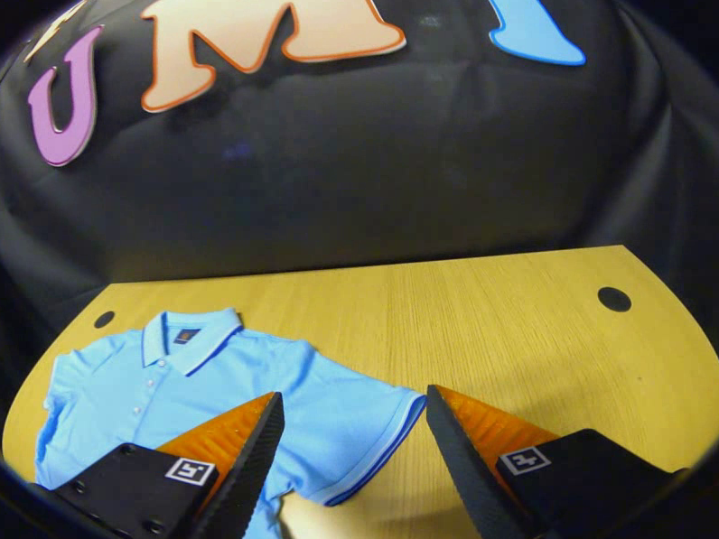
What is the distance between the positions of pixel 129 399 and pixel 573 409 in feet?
1.498

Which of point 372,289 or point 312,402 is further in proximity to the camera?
point 372,289

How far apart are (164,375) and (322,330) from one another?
0.206 m

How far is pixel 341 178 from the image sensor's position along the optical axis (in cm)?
35.1

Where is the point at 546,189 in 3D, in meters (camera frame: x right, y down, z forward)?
(0.284, -0.138, 0.358)

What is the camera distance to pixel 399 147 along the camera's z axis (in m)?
0.328

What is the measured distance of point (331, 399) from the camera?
0.231 m

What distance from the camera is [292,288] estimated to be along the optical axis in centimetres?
39.0

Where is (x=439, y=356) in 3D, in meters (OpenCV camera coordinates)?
(0.074, 0.091, 0.251)

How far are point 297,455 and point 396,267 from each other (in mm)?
294

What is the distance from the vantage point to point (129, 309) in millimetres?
398

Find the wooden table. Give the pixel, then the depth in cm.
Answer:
(496,333), 26.1 cm

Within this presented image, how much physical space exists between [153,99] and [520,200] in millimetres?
548

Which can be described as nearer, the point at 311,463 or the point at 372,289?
the point at 311,463

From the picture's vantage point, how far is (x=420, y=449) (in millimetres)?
172

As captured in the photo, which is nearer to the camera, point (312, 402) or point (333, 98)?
point (312, 402)

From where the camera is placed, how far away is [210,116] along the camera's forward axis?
28.4cm

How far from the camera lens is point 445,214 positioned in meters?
0.385
